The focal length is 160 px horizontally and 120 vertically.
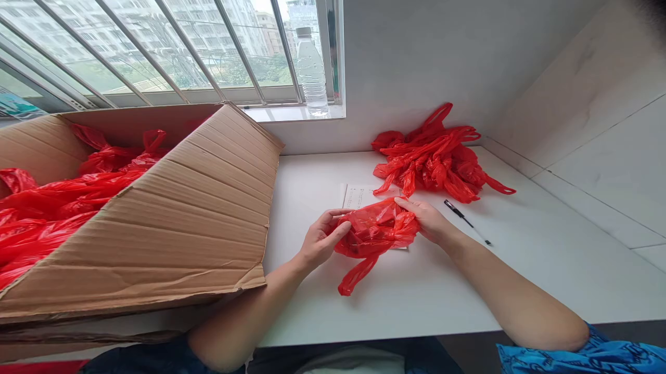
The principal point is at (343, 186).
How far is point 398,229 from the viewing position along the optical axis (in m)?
0.274

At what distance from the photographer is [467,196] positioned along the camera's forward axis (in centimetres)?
38.2

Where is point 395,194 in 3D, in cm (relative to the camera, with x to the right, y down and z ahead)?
(14.1, 2.7, 44.4)

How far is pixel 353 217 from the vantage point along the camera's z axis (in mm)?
276

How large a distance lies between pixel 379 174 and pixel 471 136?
1.182ft

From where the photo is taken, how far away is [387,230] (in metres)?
0.277

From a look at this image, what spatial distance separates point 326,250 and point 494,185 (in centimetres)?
45.7

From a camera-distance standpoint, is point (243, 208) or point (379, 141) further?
point (379, 141)

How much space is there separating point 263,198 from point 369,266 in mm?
269

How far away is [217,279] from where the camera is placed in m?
0.202

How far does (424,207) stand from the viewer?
0.307m

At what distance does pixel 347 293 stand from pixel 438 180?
369mm

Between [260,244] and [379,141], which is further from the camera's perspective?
[379,141]

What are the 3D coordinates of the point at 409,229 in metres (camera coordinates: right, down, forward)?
(0.108, 0.094, 0.270)

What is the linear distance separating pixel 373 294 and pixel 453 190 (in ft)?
1.115

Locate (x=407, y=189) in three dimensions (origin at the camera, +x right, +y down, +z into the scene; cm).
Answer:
(15.4, 0.8, 39.3)

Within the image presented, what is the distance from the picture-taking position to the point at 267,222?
32.5cm

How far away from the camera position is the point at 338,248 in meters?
0.292

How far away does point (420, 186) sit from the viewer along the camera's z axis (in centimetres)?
44.3

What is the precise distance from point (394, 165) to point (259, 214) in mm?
359
